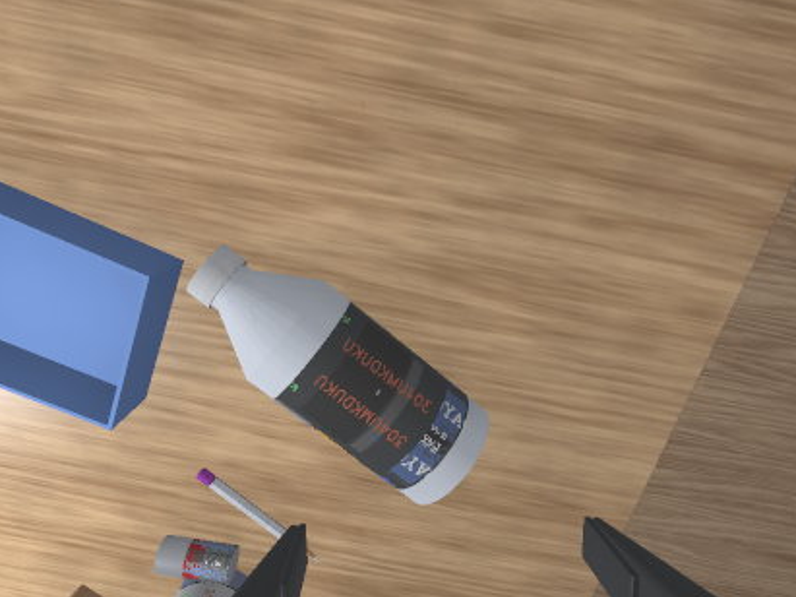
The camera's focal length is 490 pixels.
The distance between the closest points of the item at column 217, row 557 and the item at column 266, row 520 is 0.026 meters.
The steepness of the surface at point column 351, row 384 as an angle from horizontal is 21 degrees.
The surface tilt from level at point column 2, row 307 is 0 degrees.
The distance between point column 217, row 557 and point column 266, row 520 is 0.041 meters.
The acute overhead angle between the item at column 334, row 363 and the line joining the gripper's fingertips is 41 degrees.
